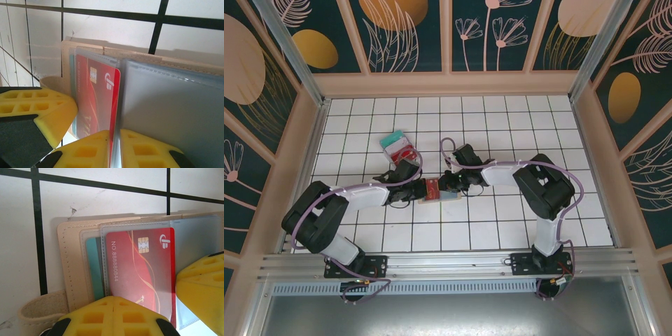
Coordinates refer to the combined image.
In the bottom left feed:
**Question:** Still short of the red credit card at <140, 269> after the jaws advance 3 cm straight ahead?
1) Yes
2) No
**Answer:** 2) No

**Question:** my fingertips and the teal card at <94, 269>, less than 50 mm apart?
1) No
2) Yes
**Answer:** 2) Yes

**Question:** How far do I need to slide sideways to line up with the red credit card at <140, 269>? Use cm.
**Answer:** Right by 1.9 cm

